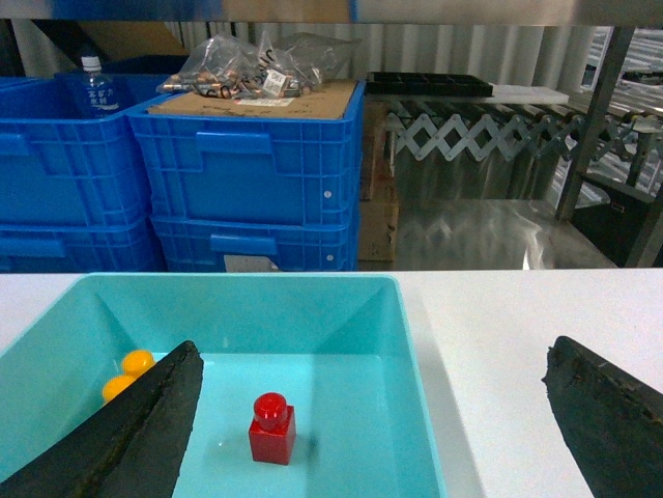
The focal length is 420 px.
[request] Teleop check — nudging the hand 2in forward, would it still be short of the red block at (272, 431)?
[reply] yes
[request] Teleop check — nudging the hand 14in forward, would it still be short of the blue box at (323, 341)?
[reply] no
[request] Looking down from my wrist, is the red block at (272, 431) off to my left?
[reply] yes
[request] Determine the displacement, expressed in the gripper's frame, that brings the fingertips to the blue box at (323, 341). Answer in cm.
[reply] left by 2.8cm, down by 23.0cm and forward by 26.4cm
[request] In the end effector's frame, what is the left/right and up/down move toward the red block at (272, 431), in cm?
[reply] left by 6.2cm and down by 21.1cm
